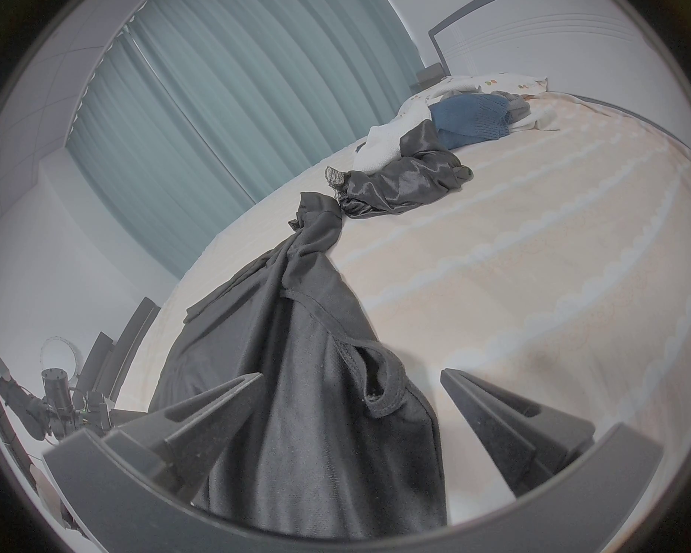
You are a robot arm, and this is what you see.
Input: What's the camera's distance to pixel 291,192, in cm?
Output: 76.0 cm.
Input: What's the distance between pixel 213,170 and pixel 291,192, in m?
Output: Roughly 1.164 m.
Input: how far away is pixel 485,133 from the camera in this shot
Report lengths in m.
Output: Roughly 0.258 m from the viewpoint.
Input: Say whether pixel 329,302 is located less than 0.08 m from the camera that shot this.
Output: No
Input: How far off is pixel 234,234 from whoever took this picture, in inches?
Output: The depth is 32.9 in.
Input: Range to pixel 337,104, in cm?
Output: I'd estimate 108.0 cm.
